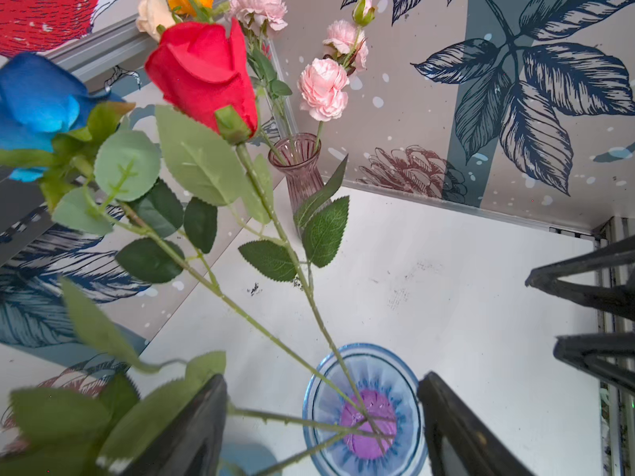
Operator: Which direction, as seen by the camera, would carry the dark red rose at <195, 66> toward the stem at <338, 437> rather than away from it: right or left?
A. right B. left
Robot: A
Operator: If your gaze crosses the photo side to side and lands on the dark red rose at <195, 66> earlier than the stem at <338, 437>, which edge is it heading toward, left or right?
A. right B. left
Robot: A
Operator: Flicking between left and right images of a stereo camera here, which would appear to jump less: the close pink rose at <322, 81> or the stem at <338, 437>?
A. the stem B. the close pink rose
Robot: B
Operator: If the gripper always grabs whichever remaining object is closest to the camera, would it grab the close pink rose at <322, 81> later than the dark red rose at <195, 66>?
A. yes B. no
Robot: A
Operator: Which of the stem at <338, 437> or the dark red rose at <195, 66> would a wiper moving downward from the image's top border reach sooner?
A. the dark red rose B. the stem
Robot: A
